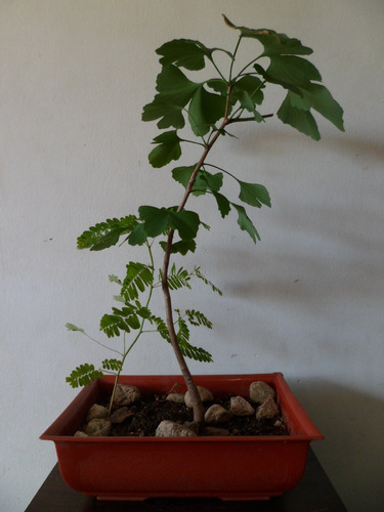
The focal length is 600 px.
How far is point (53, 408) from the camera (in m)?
0.861
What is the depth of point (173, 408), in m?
0.752
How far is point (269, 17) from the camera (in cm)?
79.9
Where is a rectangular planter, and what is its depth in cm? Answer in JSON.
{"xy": [183, 453], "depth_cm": 63.5}
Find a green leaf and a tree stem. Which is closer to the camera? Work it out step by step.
Green leaf: at (272, 41), depth ≈ 60.4 cm
Tree stem: at (165, 279), depth ≈ 67.8 cm
Comparison: 60.4 < 67.8
Answer: green leaf
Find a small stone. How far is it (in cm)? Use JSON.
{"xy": [173, 430], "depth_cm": 66.1}
